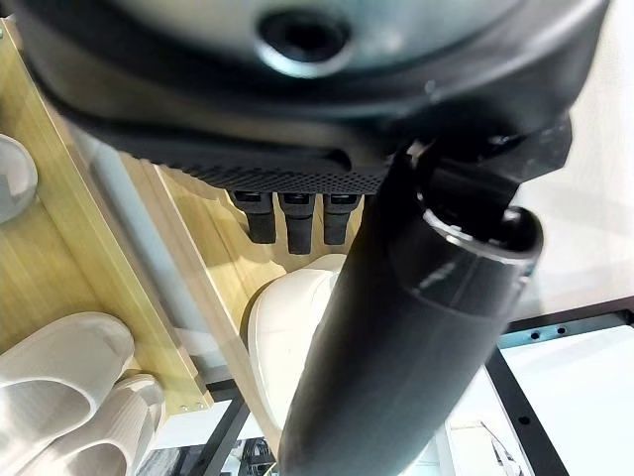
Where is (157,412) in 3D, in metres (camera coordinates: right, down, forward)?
(-0.216, 0.200, 0.373)

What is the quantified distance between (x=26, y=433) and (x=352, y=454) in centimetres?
38.4

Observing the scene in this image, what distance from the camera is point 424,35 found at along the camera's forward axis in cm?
4.0

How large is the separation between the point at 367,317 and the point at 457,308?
1.8cm

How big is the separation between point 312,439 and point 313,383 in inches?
0.68

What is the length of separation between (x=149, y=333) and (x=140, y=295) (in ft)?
0.181

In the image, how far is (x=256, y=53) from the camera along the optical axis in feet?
0.141

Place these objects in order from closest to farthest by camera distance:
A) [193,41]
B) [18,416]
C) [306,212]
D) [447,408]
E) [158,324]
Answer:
[193,41] → [447,408] → [306,212] → [18,416] → [158,324]

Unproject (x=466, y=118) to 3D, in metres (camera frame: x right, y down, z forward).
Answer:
(0.023, -0.022, 0.051)

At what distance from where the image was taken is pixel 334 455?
0.262 feet

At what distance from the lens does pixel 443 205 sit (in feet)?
0.191

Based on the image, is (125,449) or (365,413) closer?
(365,413)

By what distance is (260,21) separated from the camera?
0.129ft

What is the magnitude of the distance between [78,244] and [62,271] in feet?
0.121

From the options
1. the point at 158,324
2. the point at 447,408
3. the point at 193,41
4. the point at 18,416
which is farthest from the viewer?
the point at 158,324

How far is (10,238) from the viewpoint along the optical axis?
0.330 metres

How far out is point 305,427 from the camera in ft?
0.271

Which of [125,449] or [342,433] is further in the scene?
[125,449]

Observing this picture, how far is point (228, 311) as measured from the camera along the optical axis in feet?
0.522

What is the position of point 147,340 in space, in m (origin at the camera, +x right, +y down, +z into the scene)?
(-0.244, 0.120, 0.400)

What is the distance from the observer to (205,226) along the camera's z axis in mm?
151

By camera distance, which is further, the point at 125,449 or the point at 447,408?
the point at 125,449

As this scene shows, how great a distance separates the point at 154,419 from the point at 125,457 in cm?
4.4
